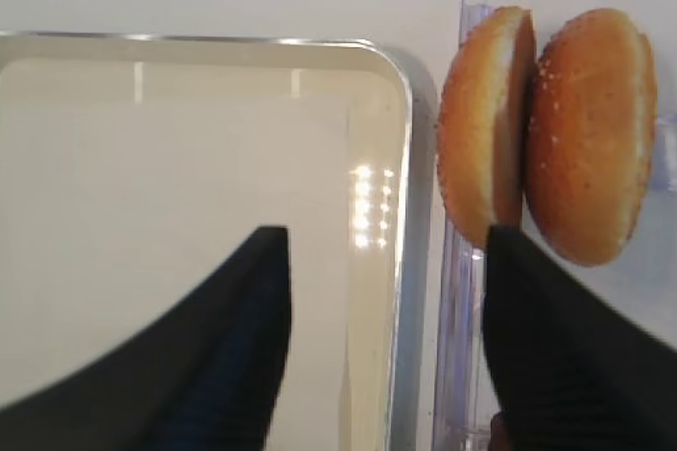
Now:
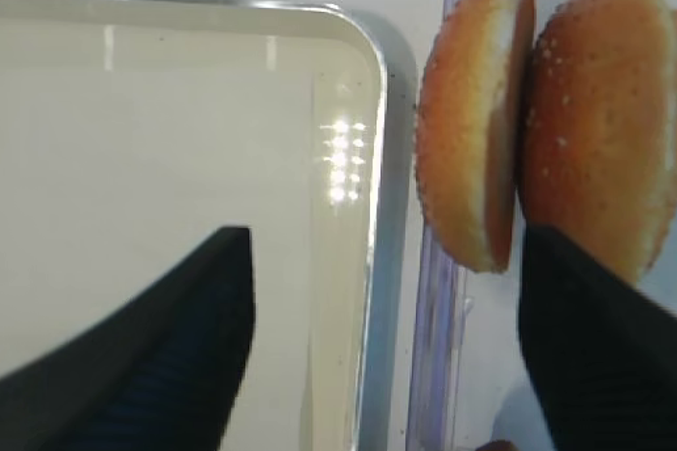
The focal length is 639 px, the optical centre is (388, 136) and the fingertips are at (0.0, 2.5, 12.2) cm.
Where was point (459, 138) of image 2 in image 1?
[470, 135]
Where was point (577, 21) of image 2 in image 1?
[565, 45]
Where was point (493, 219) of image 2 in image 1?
[501, 202]
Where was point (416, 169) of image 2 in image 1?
[438, 167]
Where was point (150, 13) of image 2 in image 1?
[193, 52]
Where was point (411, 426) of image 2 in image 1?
[437, 407]
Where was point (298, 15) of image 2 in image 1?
[334, 50]
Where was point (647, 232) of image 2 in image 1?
[624, 208]
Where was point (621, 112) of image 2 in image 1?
[599, 112]
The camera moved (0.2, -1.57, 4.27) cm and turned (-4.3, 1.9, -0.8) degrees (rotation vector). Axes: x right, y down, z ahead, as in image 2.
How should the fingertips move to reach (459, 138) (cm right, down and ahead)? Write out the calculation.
Same point in image 1: (470, 135)
Lens distortion: small
Corrected for the turn = (470, 135) rotated by (4.3, -1.9, 0.8) degrees = (449, 88)
Shift in y = 88 - 138 = -50 px
Pixels from centre = 88 - 136 = -48 px
Depth = (focal length · move down - pixels from centre · move ahead) / shift = (639 · (-1.57) - (-48) · 4.27) / (-50) = (-1003.23 - (-204.96)) / (-50) = -798.27 / (-50) = 16.0 cm
Right of the camera = (x - centre x) · depth / focal length = (459 - 388) · 16.0 / 639 = 1.8 cm
Down from the camera = (y - centre y) · depth / focal length = (138 - 136) · 16.0 / 639 = 0.1 cm
Offset = (right, down, depth) - fingertips = (1.8, 0.1, 16.0) - (0.0, 2.5, 12.2) = (1.8, -2.4, 3.8) cm
Would the fingertips close on that exact spot? no
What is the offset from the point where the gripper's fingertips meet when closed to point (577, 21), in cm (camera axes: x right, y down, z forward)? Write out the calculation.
Same point in image 1: (565, 45)
Lens distortion: small
Corrected for the turn = (565, 45) rotated by (4.3, -1.9, 0.8) degrees = (546, -1)
Shift in x = 546 - 577 = -31 px
Pixels from centre = 546 - 388 = 158 px
Depth = (focal length · move right - pixels from centre · move ahead) / shift = (639 · 0.2 - 158 · 4.27) / (-31) = (127.8 - 674.66) / (-31) = -546.86 / (-31) = 17.6 cm
Right of the camera = (x - centre x) · depth / focal length = (577 - 388) · 17.6 / 639 = 5.2 cm
Down from the camera = (y - centre y) · depth / focal length = (21 - 136) · 17.6 / 639 = -3.2 cm
Offset = (right, down, depth) - fingertips = (5.2, -3.2, 17.6) - (0.0, 2.5, 12.2) = (5.2, -5.7, 5.4) cm
Would the fingertips close on that exact spot? no
